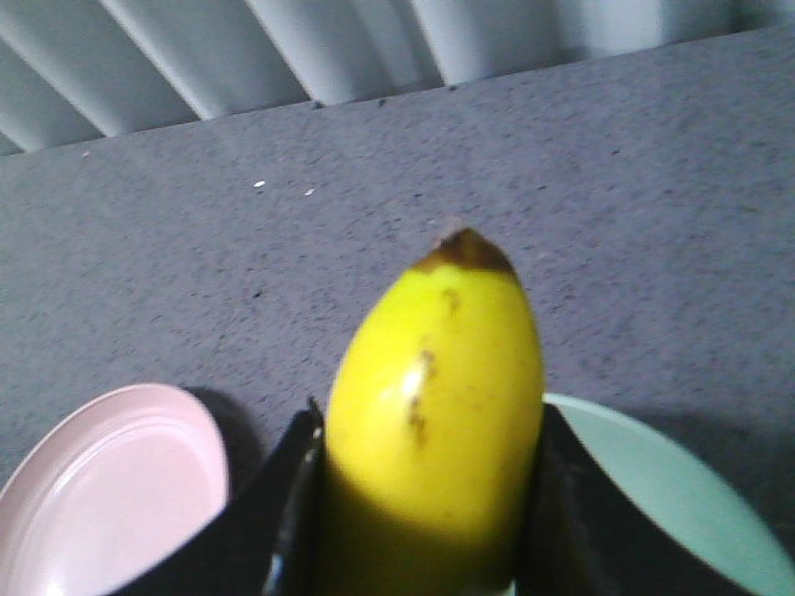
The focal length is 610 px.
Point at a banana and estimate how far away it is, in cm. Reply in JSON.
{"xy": [435, 412], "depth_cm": 8.5}
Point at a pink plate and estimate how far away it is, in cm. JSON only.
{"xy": [126, 478], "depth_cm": 40.5}
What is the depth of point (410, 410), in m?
0.085
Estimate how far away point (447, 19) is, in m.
0.458
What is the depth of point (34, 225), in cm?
65.3
